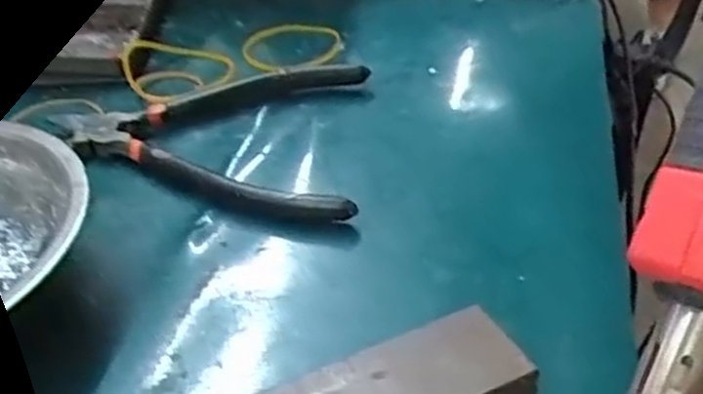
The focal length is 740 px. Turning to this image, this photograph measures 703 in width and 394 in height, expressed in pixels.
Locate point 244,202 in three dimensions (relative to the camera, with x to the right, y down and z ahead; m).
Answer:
(-0.042, 0.002, 0.294)

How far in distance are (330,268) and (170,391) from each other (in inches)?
2.86

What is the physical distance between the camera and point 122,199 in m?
0.312

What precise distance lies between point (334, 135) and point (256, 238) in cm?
7.5

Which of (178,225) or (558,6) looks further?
(558,6)

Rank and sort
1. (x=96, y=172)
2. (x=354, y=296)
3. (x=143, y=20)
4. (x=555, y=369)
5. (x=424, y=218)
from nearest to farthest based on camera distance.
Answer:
(x=555, y=369)
(x=354, y=296)
(x=424, y=218)
(x=96, y=172)
(x=143, y=20)

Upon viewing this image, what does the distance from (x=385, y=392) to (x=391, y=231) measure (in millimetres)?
90

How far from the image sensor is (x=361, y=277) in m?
0.271

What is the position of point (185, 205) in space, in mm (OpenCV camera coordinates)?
(-69, 3, 307)

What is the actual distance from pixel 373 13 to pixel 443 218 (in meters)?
0.191

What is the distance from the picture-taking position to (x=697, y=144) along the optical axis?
145 mm

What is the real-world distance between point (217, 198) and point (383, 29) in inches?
6.72

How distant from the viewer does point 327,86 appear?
365 mm

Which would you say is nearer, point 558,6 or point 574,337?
point 574,337

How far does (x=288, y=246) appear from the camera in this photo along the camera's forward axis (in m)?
0.282

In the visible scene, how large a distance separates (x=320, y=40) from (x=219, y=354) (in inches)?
8.41

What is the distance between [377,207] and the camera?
29.8 cm

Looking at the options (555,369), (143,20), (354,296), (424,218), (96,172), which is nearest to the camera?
(555,369)

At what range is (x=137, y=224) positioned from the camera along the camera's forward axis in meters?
0.298

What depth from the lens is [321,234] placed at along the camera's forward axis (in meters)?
0.288

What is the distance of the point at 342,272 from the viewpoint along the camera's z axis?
10.75 inches

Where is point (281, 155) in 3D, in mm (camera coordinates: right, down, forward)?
(-31, -18, 329)

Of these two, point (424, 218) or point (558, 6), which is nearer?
point (424, 218)
